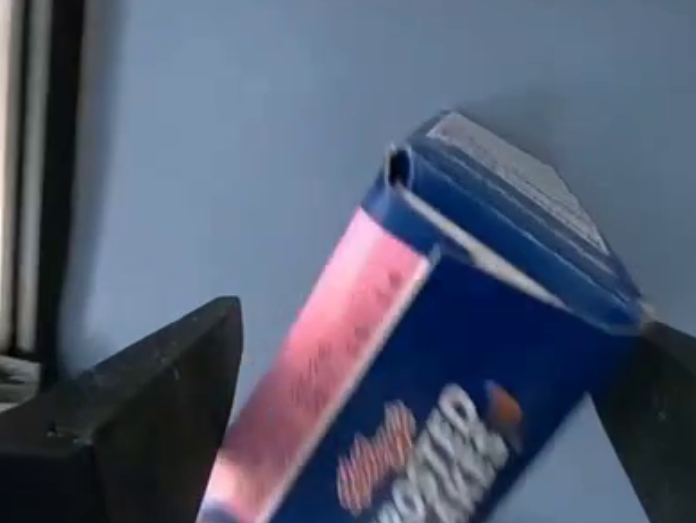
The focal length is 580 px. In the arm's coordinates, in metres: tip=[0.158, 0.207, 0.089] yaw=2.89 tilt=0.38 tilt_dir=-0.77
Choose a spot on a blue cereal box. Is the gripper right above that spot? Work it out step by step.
Blue cereal box: pixel (428, 360)
Where the gripper would land: (412, 321)
Error right in the image ≈ 0.010 m
Error up in the image ≈ 0.006 m, after correcting for the viewing angle (in raw pixels, the point is below the landing spot)
Image right, in the arm's axes = (cos(yaw), sin(yaw)) = (cos(2.89), sin(2.89)) = (-0.969, 0.249)
Image up, in the arm's axes = (-sin(yaw), cos(yaw)) = (-0.249, -0.969)
Move = error right * image right + error up * image up = 0.010 * (-0.969, 0.249) + 0.006 * (-0.249, -0.969) = (-0.011, -0.003) m
Target = tip + move = (0.158, 0.207) + (-0.011, -0.003) = (0.147, 0.204) m
Distance to move = sqrt((-0.011)^2 + (-0.003)^2) = 0.011 m
Lined up (within 0.02 m)? 0.011 < 0.02, so yes
